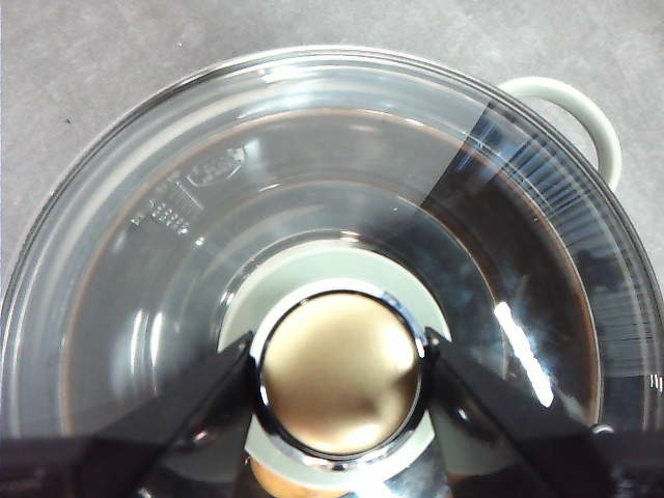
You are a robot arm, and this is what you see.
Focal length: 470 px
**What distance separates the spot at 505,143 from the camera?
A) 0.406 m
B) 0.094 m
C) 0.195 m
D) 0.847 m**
C

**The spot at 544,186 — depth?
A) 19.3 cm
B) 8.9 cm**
A

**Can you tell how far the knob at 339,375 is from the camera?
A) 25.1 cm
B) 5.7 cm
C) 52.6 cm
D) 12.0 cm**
D

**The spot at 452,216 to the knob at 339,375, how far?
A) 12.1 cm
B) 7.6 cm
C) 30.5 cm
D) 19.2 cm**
A

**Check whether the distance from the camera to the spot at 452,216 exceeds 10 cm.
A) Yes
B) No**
A

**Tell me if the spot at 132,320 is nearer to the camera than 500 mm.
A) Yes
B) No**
A

